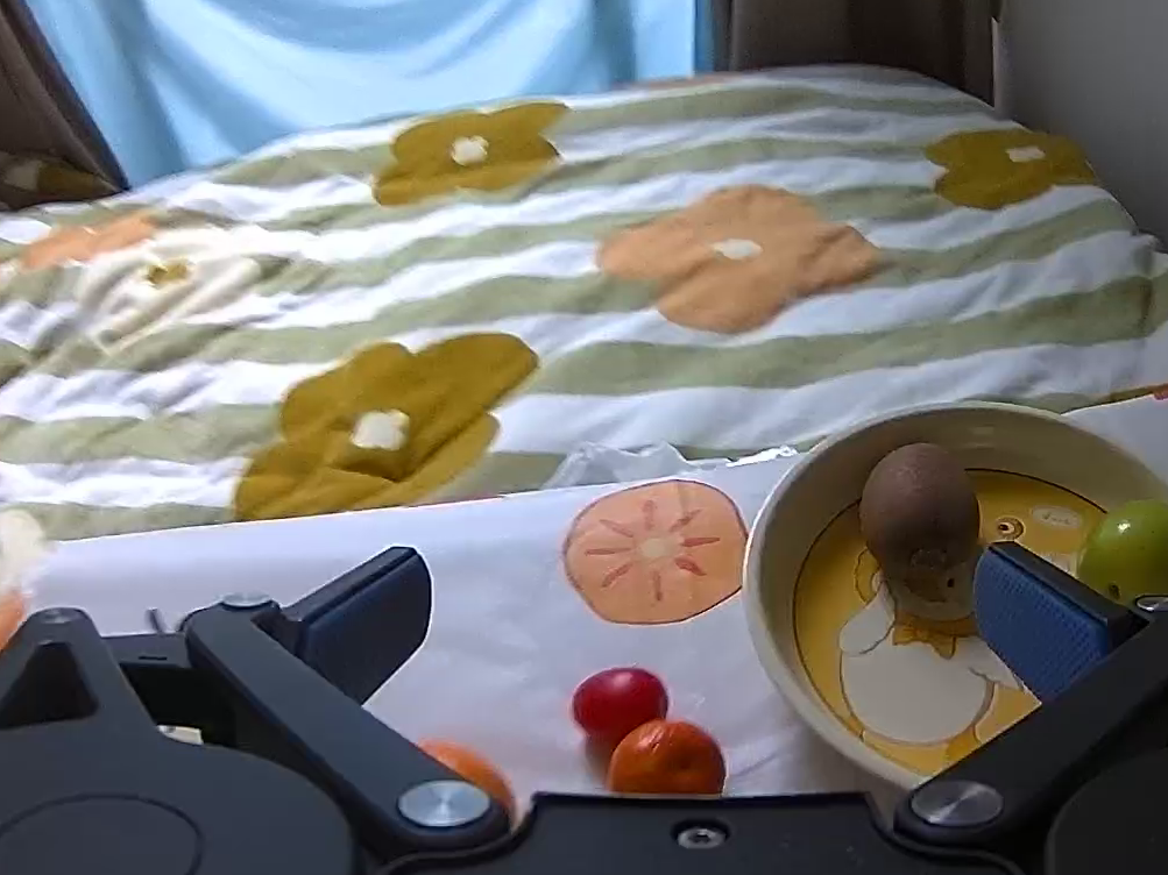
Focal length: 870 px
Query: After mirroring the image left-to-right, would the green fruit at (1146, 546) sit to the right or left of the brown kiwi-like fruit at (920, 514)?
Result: left
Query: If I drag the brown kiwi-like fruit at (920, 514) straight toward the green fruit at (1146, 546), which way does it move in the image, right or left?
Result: right
